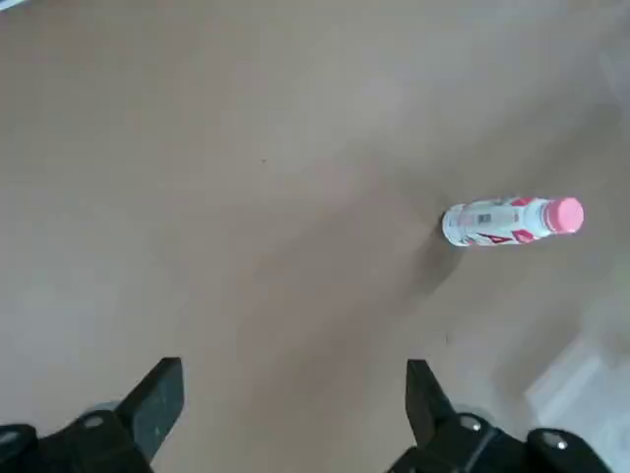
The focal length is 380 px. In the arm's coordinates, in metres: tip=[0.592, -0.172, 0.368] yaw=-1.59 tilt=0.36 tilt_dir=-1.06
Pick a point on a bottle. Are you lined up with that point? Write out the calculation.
Bottle: at (502, 222)
Going straight down, the gripper lands at: (229, 293)
Error right in the picture ≈ 0.334 m
Error up in the picture ≈ 0.092 m
Picture right, in the arm's axes = (cos(yaw), sin(yaw)) = (cos(-1.59), sin(-1.59)) = (-0.019, -1.000)
Picture up, in the arm's axes = (-sin(yaw), cos(yaw)) = (1.000, -0.019)
Move = error right × picture right + error up × picture up = 0.334 × (-0.019, -1.000) + 0.092 × (1.000, -0.019) = (0.086, -0.336) m
New position = tip + move = (0.592, -0.172) + (0.086, -0.336) = (0.678, -0.508) m
Length of the move = √(0.086² + (-0.336)²) = 0.347 m
Lined up (within 0.02 m)? 0.347 ≥ 0.02, so no
